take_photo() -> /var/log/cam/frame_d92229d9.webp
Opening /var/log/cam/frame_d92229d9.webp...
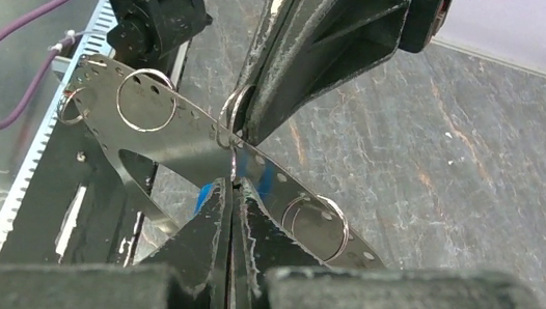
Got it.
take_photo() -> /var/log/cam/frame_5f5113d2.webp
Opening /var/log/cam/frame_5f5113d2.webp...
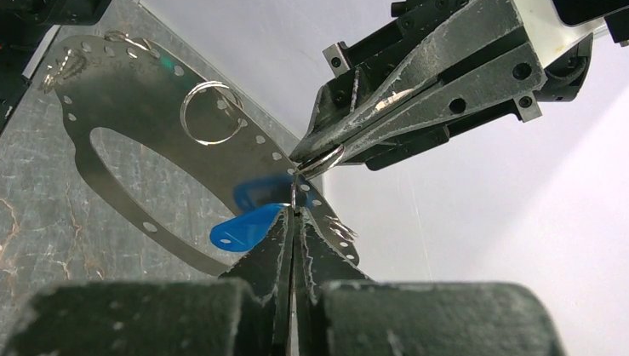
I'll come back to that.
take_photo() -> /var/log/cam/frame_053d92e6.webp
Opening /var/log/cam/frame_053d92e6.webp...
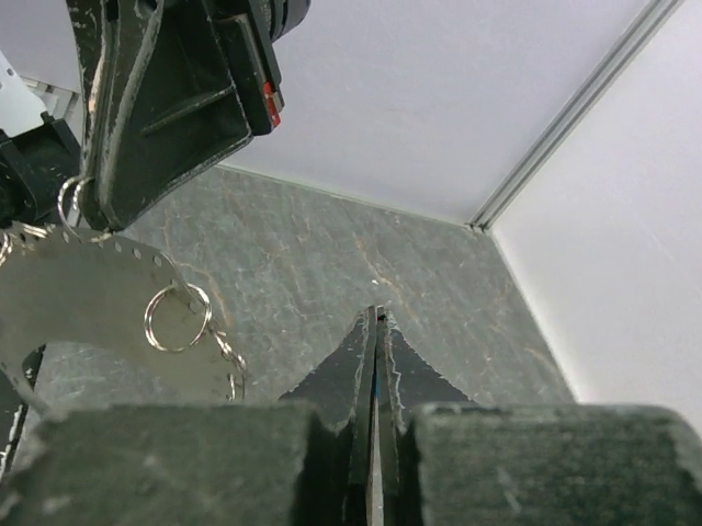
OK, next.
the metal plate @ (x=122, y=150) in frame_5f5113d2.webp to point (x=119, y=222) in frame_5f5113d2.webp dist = 4 inches
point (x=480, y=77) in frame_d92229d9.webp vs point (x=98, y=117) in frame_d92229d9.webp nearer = point (x=98, y=117) in frame_d92229d9.webp
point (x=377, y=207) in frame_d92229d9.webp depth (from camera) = 22 inches
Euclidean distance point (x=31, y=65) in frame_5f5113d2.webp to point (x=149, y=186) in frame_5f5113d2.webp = 8 inches
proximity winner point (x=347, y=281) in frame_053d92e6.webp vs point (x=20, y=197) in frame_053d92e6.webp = point (x=20, y=197) in frame_053d92e6.webp
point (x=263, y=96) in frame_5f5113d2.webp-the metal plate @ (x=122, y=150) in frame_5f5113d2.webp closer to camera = the metal plate @ (x=122, y=150) in frame_5f5113d2.webp
